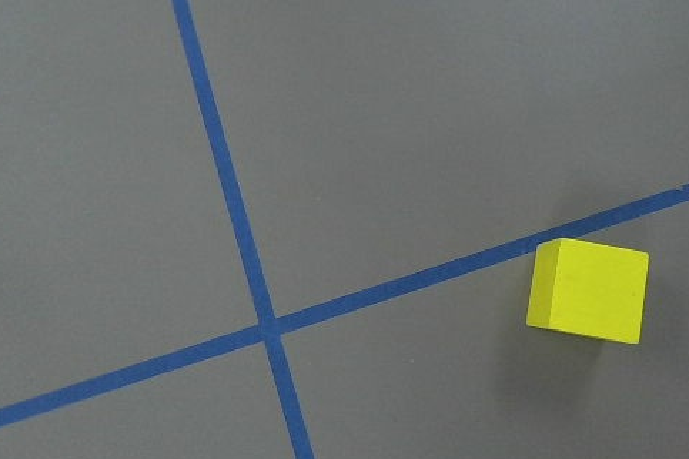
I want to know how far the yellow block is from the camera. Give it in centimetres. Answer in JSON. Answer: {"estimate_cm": 34.9}
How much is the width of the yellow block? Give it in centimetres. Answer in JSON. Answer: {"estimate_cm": 5.9}
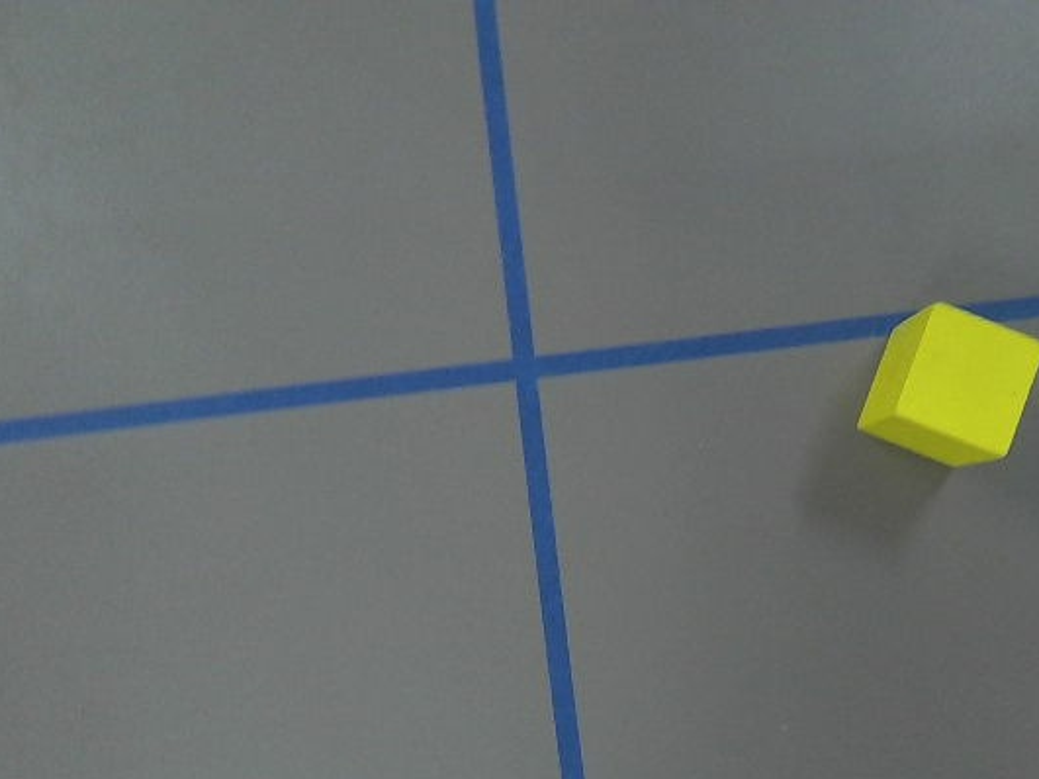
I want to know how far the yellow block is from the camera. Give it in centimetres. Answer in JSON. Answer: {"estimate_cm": 36.5}
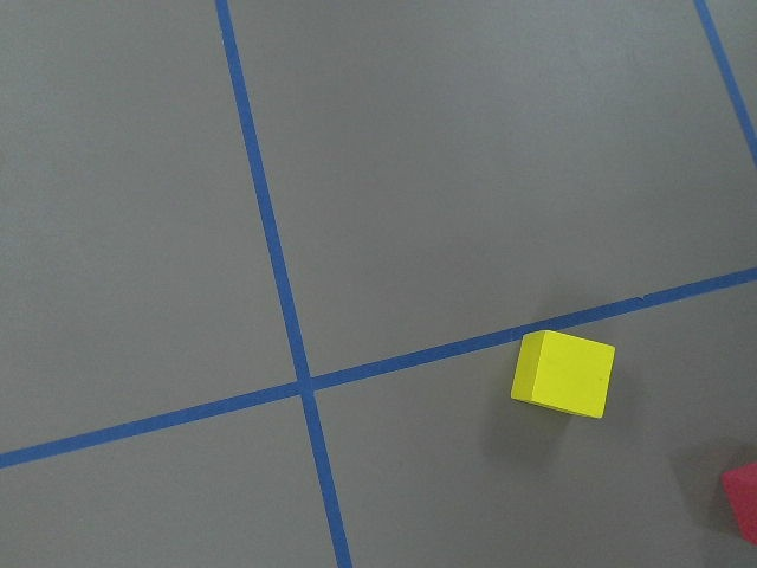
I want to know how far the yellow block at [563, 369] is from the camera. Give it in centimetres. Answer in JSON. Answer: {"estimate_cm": 36.6}
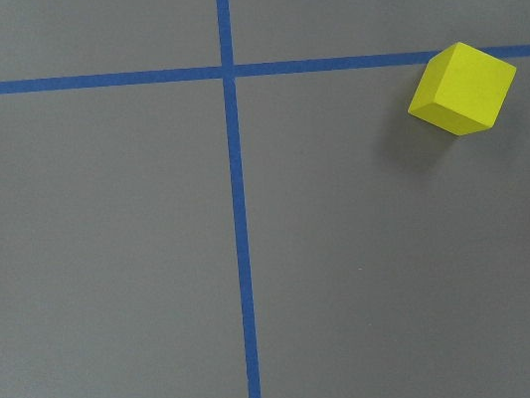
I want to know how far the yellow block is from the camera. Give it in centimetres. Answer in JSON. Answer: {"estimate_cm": 33.8}
